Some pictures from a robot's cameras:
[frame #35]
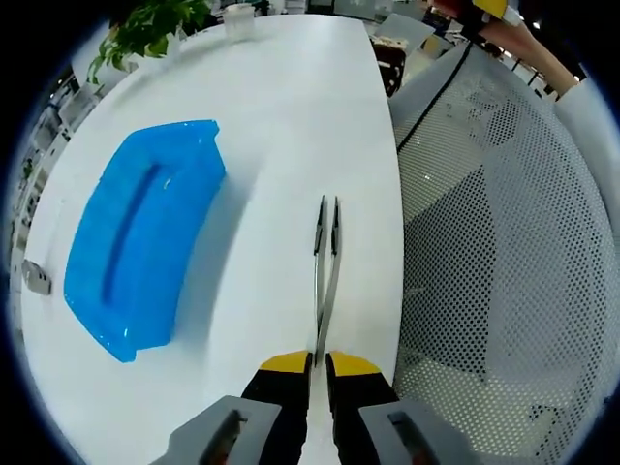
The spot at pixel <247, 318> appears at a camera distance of 0.123 meters.
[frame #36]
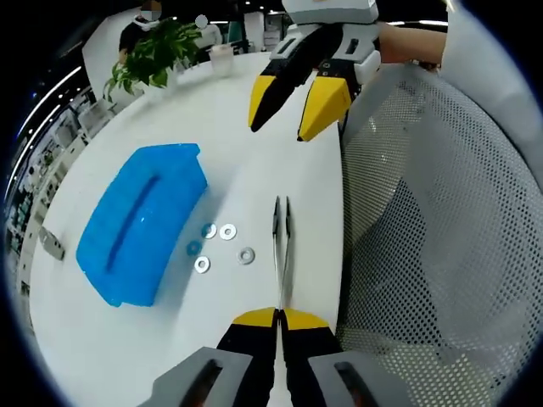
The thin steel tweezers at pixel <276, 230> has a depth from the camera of 0.159 meters.
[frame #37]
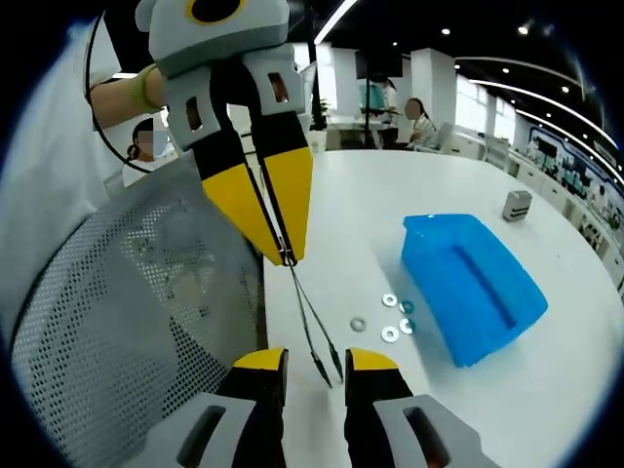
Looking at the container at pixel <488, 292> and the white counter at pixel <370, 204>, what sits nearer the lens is the container.
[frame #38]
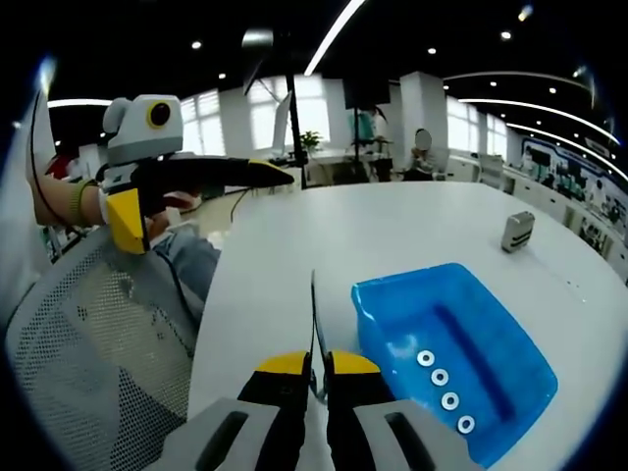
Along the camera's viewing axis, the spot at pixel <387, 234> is 0.349 meters out.
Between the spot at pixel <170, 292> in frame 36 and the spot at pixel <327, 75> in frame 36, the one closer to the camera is the spot at pixel <327, 75> in frame 36.
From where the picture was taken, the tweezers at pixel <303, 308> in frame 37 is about 0.187 meters away.
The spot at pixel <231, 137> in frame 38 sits 3.361 meters from the camera.
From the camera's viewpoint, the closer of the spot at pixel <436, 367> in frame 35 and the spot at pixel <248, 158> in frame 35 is the spot at pixel <436, 367> in frame 35.
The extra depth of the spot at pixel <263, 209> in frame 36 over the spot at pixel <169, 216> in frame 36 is 0.035 meters.
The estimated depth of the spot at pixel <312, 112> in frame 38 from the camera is 3.464 meters.
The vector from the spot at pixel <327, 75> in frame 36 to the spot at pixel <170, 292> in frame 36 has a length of 0.212 meters.
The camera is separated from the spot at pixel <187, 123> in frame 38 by 2.963 meters.
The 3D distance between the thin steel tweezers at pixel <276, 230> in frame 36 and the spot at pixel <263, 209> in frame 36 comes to 0.028 meters.
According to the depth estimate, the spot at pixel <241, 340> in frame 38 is 0.181 meters from the camera.
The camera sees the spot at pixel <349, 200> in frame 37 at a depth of 0.358 meters.
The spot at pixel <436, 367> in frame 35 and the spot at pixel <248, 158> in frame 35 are 0.228 meters apart.
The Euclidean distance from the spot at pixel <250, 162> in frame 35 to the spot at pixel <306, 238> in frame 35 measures 0.088 meters.
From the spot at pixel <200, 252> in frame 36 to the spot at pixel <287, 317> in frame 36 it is 0.103 meters.
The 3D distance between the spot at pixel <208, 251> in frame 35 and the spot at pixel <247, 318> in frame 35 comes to 0.056 meters.
